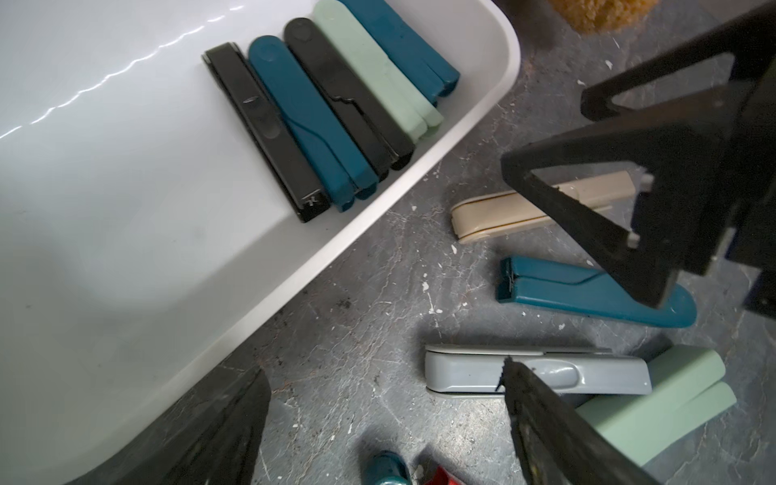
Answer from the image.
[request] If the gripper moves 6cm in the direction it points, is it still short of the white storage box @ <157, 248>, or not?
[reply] yep
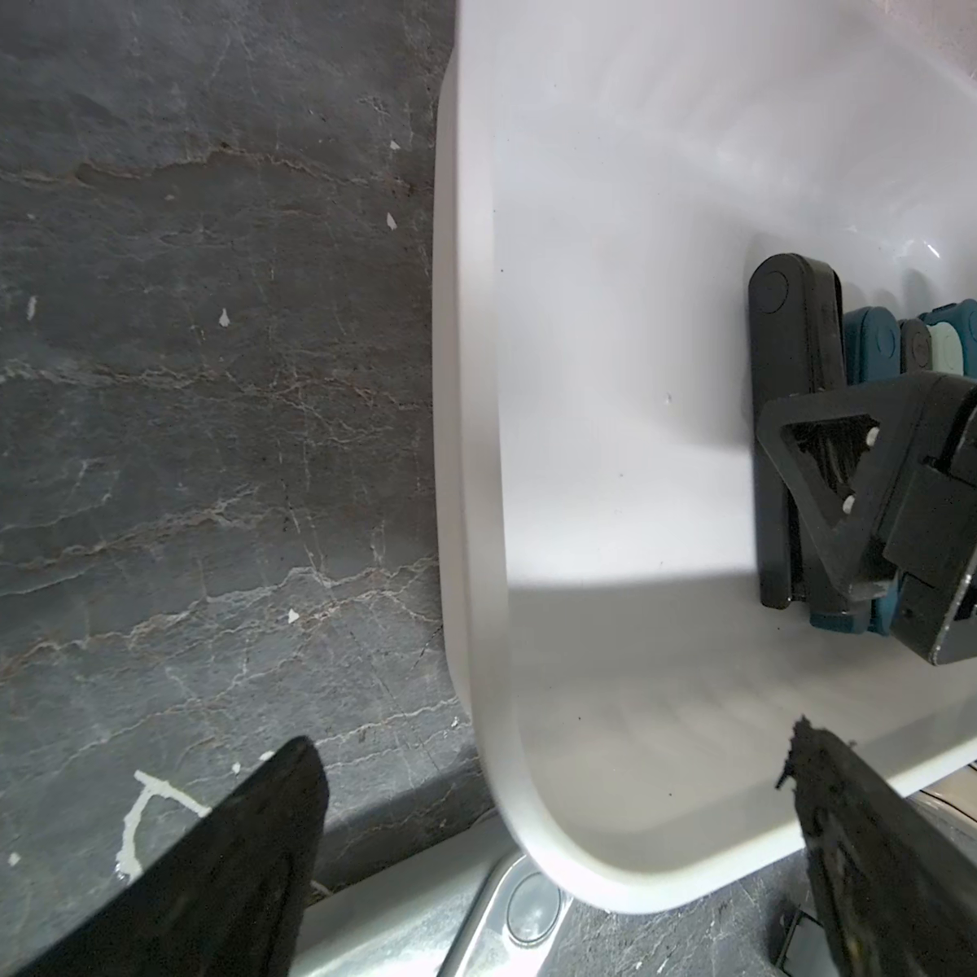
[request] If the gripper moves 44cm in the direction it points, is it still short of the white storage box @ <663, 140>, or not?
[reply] nope
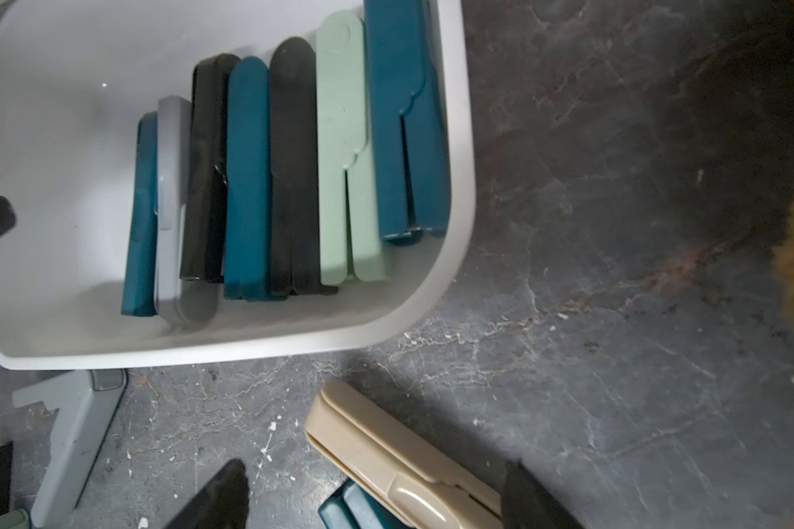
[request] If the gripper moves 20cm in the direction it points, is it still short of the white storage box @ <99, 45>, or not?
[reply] yep
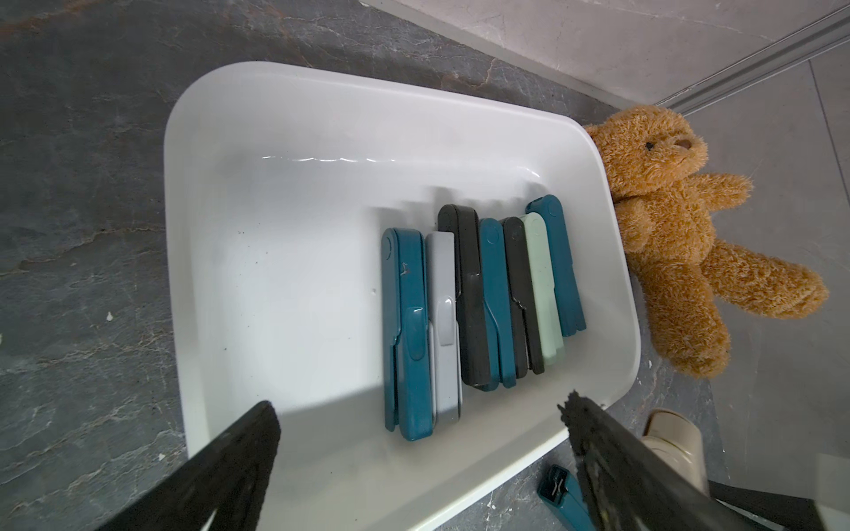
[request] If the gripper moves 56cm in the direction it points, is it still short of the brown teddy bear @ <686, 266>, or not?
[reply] nope
